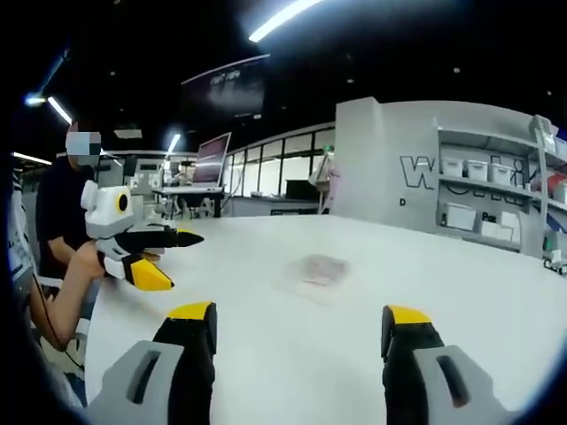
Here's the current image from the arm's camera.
Input: How far from the spot at pixel (421, 192) is the spot at pixel (262, 184), in feet?
Output: 13.8
Input: If I'm looking through this camera, how far away is the spot at pixel (262, 184), in feet?
Output: 17.8
Input: Can you tell how far the spot at pixel (292, 372) is from the camera, in feet?
Output: 0.4
Input: Who's farther from the camera here, the spot at pixel (151, 171) or the spot at pixel (365, 186)?
Output: spot at pixel (151, 171)
Input: Is the spot at pixel (450, 243) or is the spot at pixel (416, 160) the farther one from the camera?
Output: spot at pixel (416, 160)
Input: Measure the spot at pixel (416, 160) to the spot at pixel (151, 171), straight line. Measure in feet.
Output: 19.6
Input: distance from camera to the spot at pixel (421, 192), in feet?
Output: 8.2
